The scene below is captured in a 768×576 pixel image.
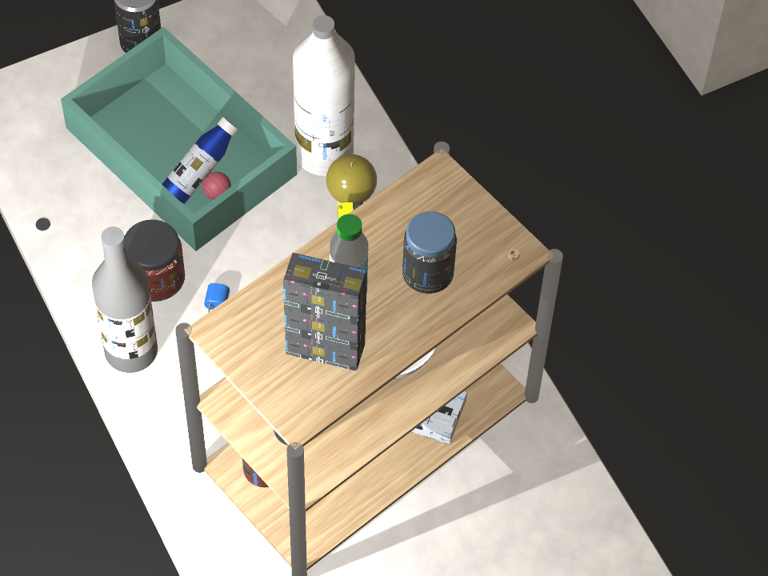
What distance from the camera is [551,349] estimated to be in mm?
3789

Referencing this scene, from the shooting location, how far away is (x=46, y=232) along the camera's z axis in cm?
317.3

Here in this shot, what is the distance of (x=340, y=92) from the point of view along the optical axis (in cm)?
306.6

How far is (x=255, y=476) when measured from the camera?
2.927 m

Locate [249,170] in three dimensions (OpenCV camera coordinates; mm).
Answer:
(-202, -176, 3233)

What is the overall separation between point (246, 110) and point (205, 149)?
0.097 metres

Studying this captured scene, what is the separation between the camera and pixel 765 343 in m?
3.804

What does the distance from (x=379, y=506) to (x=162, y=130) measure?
708 millimetres

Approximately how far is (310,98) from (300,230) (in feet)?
0.706

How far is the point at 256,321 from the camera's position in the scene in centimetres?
266.7

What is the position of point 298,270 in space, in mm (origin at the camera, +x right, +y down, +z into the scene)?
(-100, -21, 2501)

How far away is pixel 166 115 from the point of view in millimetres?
3282

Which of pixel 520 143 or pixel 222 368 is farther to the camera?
pixel 520 143

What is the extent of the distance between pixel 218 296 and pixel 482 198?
0.503m

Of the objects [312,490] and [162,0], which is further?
[162,0]

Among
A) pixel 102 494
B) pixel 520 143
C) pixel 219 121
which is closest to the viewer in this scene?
pixel 219 121

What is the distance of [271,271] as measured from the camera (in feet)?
8.875
